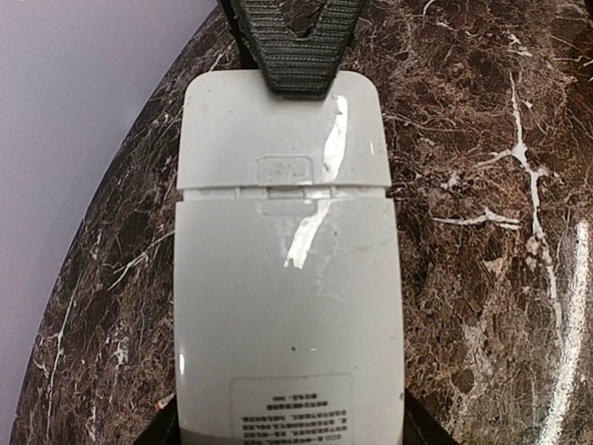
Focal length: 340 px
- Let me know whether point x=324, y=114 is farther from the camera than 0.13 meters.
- No.
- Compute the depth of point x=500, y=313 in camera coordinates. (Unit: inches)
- Roughly 8.1 inches.
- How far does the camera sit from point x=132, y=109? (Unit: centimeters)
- Roughly 58.3 centimeters.
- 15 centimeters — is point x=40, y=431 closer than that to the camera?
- No.
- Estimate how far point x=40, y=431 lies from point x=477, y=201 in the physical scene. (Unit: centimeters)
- Roughly 62.7 centimeters.
